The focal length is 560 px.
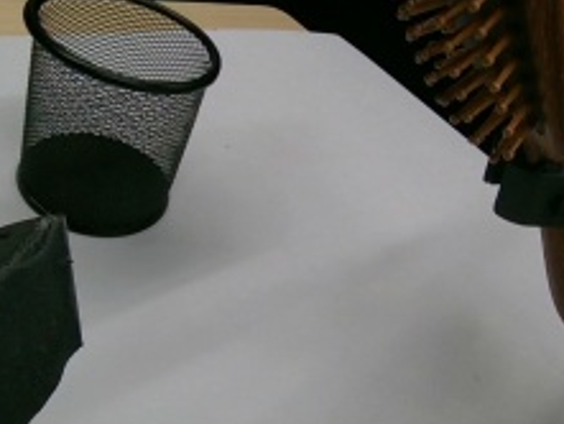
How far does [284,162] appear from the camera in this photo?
421 mm

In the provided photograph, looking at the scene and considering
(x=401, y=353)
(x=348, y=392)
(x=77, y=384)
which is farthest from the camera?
(x=401, y=353)

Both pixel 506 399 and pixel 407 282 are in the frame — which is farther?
pixel 407 282

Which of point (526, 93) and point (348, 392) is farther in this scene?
point (348, 392)

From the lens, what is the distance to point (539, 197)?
0.633ft

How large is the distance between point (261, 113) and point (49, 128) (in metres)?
0.221

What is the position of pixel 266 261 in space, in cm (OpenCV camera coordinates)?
(-0.9, 3.0, 33.4)

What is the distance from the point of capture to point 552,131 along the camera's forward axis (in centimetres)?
16.0

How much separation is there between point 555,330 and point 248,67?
0.340 m

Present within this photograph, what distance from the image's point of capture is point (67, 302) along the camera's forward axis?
86mm

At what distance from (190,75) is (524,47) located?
196 millimetres

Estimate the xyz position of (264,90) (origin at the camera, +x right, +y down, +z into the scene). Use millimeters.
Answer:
(-15, -106, 492)

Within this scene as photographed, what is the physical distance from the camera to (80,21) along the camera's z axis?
0.293m

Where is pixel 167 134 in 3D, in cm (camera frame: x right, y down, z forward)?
(-5.5, -3.8, 27.4)

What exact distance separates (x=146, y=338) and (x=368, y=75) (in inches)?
17.19

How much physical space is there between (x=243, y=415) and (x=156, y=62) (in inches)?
7.69

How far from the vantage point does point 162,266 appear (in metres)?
0.301

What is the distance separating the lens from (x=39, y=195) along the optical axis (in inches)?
11.46

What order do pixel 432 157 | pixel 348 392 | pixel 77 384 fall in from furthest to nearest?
pixel 432 157 > pixel 348 392 > pixel 77 384

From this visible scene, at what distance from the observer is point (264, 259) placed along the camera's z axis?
0.335 m

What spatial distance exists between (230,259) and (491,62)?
0.208 meters

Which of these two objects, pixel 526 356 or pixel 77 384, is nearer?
pixel 77 384

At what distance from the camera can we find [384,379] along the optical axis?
300mm
